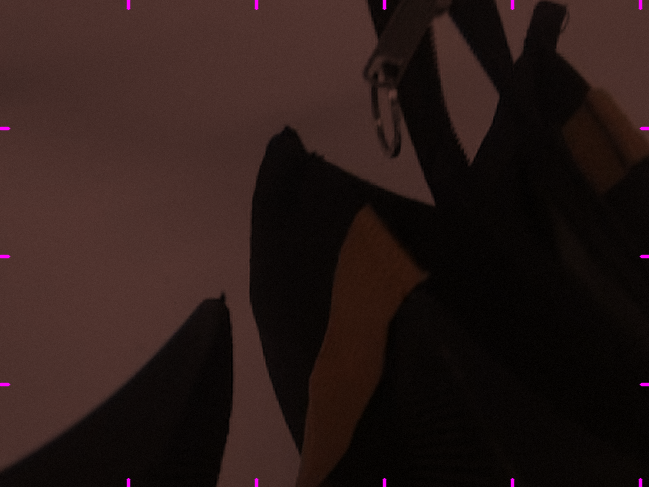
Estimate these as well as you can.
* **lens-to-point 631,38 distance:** 0.399m
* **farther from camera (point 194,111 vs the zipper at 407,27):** point 194,111
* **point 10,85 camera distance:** 0.423m
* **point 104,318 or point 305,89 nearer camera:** point 104,318
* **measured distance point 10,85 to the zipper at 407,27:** 0.375m
